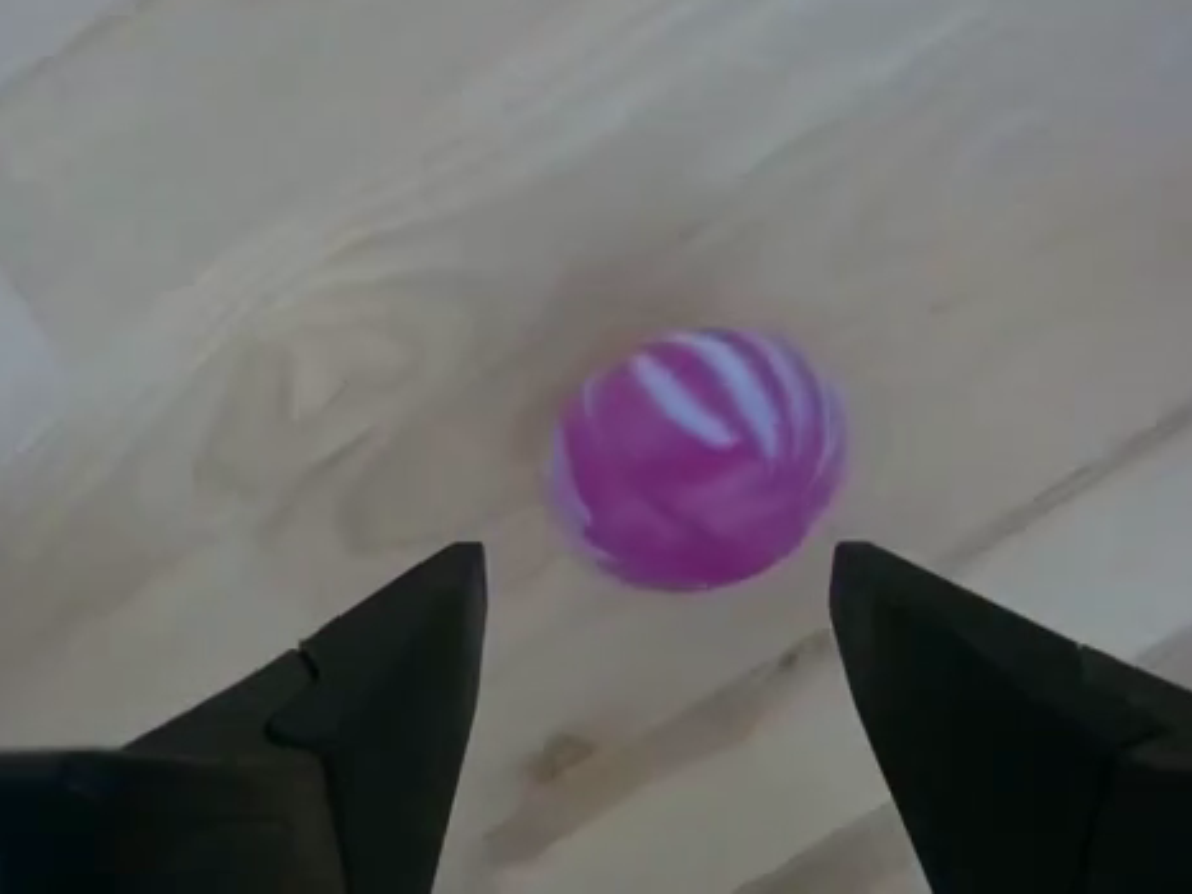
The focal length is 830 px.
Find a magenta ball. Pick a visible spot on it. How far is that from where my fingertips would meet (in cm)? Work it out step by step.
Where the fingertips would meet: at (667, 586), depth ≈ 11.0 cm
Magenta ball: at (698, 455), depth ≈ 13.3 cm
Forward = object depth − fingertip depth = 13.3 − 11.0 = 2.3 cm
Right of the fingertips ≈ 0.7 cm
Down from the fingertips ≈ -1.7 cm
Straight-line distance = √(forward² + right² + down²) = √(2.3² + 0.7² + (-1.7)²) = 2.9 cm
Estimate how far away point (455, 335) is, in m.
0.17
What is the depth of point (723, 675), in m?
0.19
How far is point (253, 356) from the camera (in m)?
0.17
